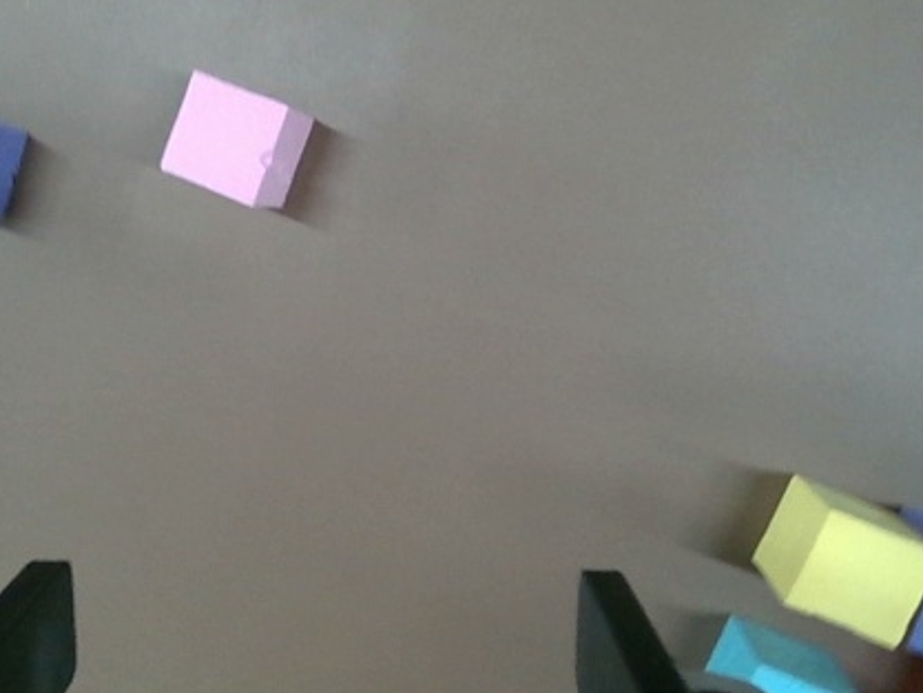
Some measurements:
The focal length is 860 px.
(1) How far does the hand have to reach forward to get level with the yellow block at pixel <839, 556>?
Solution: Approx. 286 mm
(2) Which direction, left or right, aligns the end effector with the yellow block at pixel <839, 556>?
Solution: Right
(3) Is the pink block at pixel <233, 142> on the gripper's right or left side?
Solution: Left
(4) Project the fingertip-to-pink block at pixel <233, 142> vector onto the approach axis: how long is it?
Solution: Approx. 329 mm
(5) Compute the up-down displacement of the pink block at pixel <233, 142> from the gripper's pointing axis in the tool frame.
Solution: Up by 117 mm
